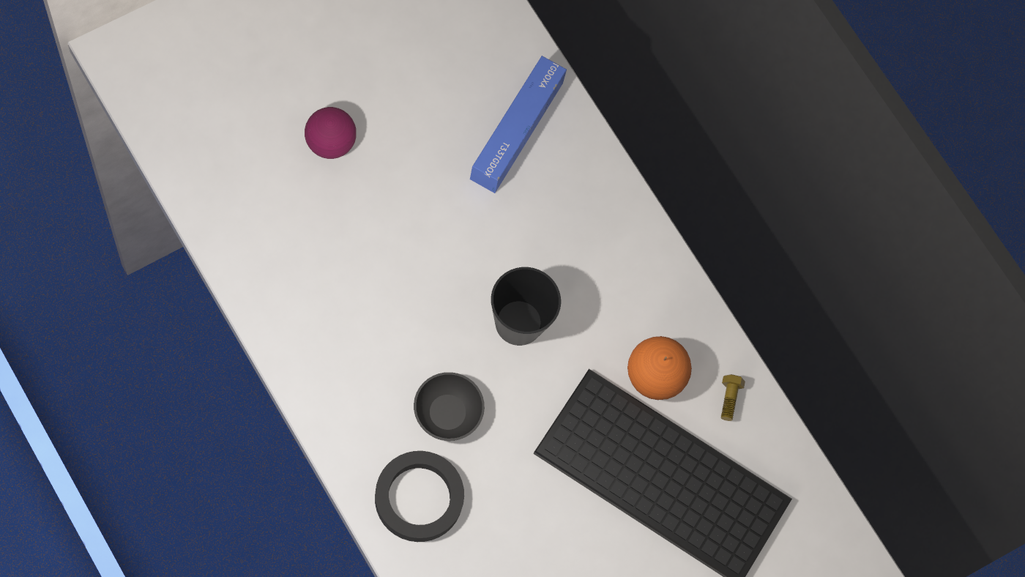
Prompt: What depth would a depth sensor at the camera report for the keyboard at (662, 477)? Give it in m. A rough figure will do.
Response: 2.4

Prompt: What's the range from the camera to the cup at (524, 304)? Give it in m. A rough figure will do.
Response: 2.5

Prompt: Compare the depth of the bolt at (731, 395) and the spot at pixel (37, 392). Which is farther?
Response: spot at pixel (37, 392)

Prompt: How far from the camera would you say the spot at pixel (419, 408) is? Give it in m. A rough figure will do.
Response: 2.4

